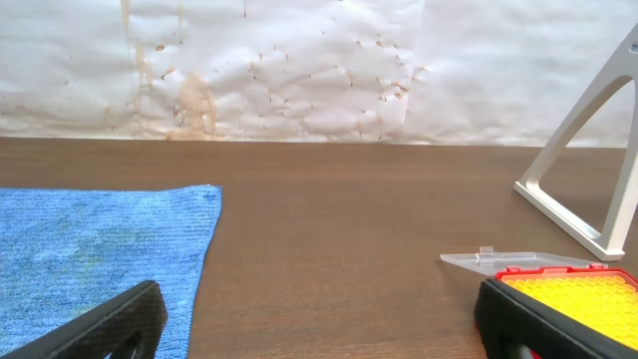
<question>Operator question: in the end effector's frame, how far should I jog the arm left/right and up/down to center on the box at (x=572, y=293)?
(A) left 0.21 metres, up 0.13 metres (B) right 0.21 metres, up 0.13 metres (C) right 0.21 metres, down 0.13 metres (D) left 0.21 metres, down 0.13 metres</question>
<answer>(C)</answer>
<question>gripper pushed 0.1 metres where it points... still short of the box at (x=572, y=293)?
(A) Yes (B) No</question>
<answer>(A)</answer>
